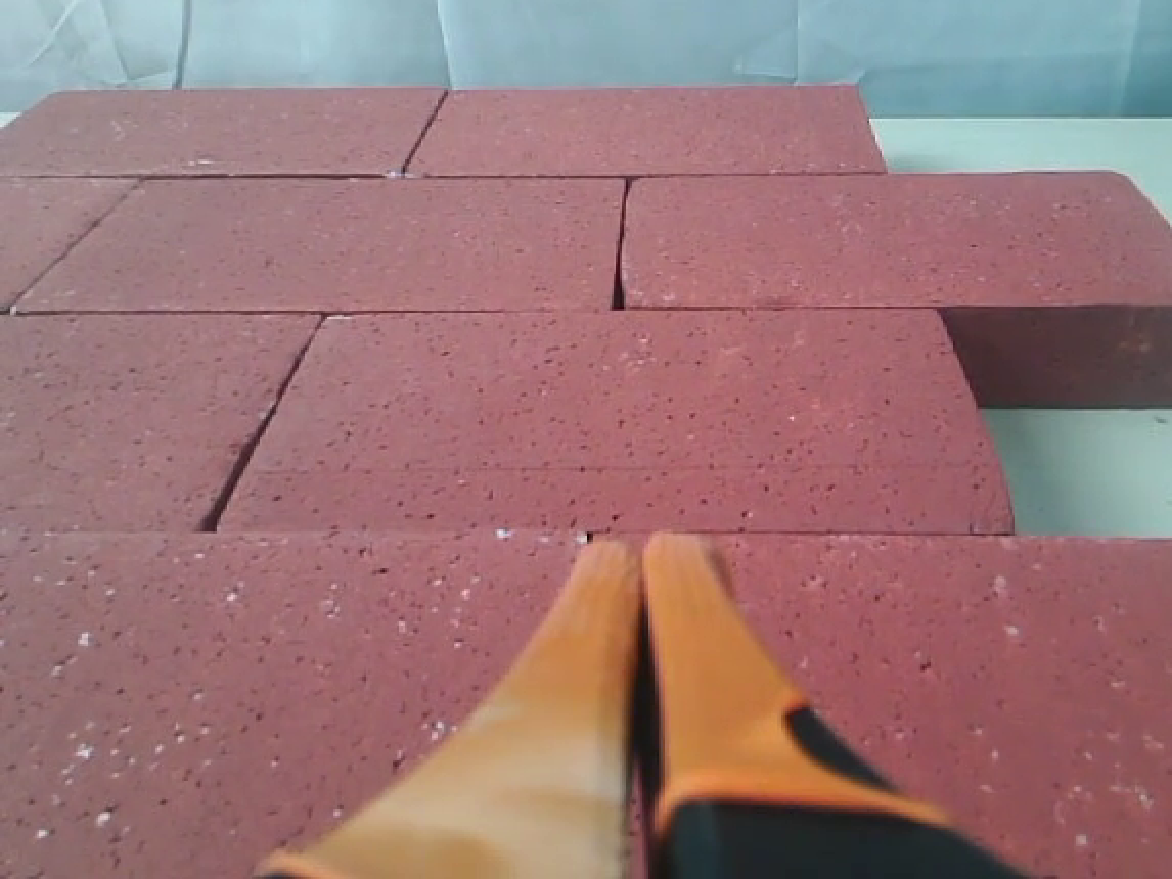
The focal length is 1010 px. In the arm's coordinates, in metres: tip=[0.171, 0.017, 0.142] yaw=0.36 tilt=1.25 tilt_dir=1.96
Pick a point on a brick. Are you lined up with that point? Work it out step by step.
Brick: at (798, 420)
Where the gripper would land if lowered straight down: below the image
Gap right in the image ~ 0.045 m
Gap up in the image ~ 0.171 m
Image right, in the arm's axes = (cos(yaw), sin(yaw)) = (cos(0.36), sin(0.36)) = (0.936, 0.352)
Image up, in the arm's axes = (-sin(yaw), cos(yaw)) = (-0.352, 0.936)
Move = gap right * image right + gap up * image up = 0.045 * (0.936, 0.352) + 0.171 * (-0.352, 0.936) = (-0.018, 0.176) m
New position = tip + move = (0.171, 0.017) + (-0.018, 0.176) = (0.153, 0.193) m
Distance to move = sqrt((-0.018)**2 + 0.176**2) = 0.177 m
Lined up (within 0.02 m)? 0.177 >= 0.02, so no
